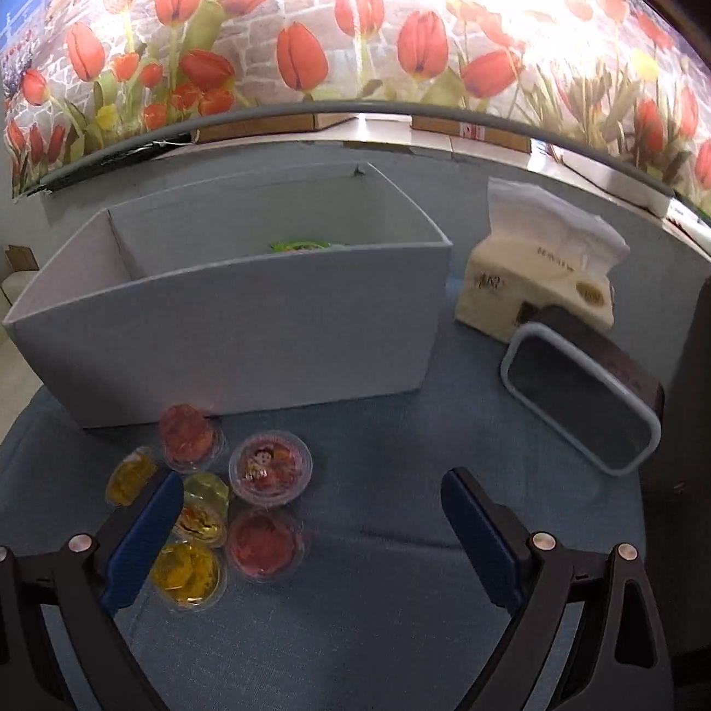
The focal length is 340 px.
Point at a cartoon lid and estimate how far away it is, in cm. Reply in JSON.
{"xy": [270, 465], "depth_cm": 18.4}
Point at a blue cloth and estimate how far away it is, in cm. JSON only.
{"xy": [370, 629], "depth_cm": 14.2}
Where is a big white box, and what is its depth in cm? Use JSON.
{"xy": [228, 339], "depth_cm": 19.0}
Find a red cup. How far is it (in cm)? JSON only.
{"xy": [263, 545], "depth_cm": 15.9}
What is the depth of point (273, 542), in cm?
16.2
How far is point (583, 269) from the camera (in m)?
0.201
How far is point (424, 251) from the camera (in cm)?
15.9
